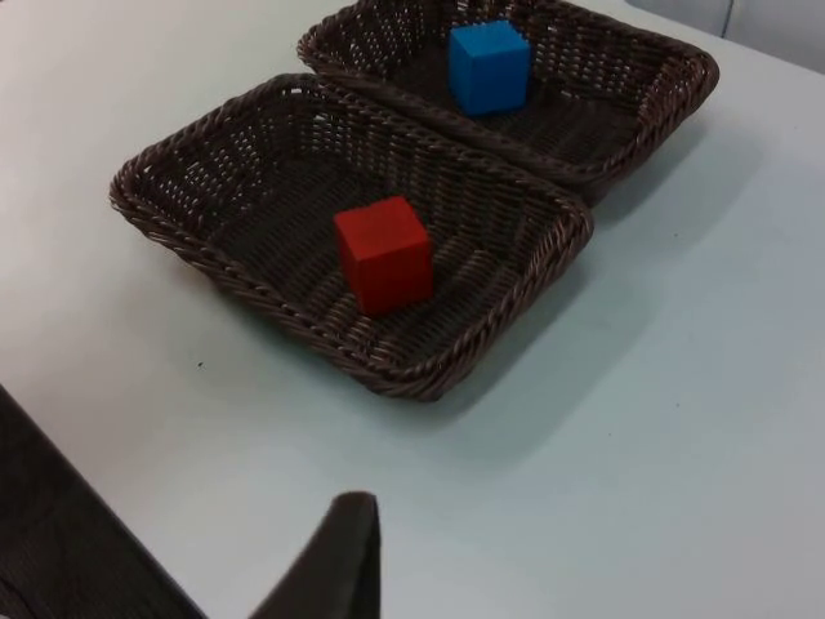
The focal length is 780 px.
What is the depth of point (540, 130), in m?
0.629
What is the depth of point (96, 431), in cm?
47.2
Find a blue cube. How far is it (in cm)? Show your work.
Pixel: (487, 52)
Edges: (449, 73), (531, 62)
Size in pixels = √((531 − 449)² + (73 − 62)²) = 83 px
Physical size ≈ 6.8 cm
Depth = focal length × physical size ÷ size in pixels = 780 × 6.8 ÷ 83 = 63.9 cm
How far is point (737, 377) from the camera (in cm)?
47.8
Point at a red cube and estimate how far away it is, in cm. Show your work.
Pixel: (382, 235)
Edges: (371, 205), (401, 306)
Size in pixels = √((401 − 371)² + (306 − 205)²) = 105 px
Physical size ≈ 6.8 cm
Depth = focal length × physical size ÷ size in pixels = 780 × 6.8 ÷ 105 = 50.5 cm
